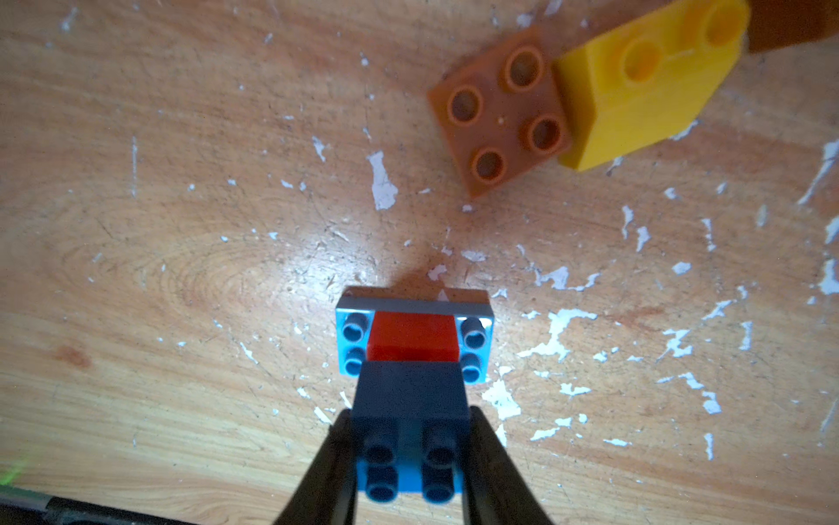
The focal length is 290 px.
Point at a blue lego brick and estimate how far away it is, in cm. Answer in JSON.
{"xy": [409, 420], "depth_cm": 7.7}
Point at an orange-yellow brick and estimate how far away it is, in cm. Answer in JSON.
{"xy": [639, 81], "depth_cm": 6.6}
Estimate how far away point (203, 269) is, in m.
0.124
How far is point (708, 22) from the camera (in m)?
0.064
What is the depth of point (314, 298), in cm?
12.7
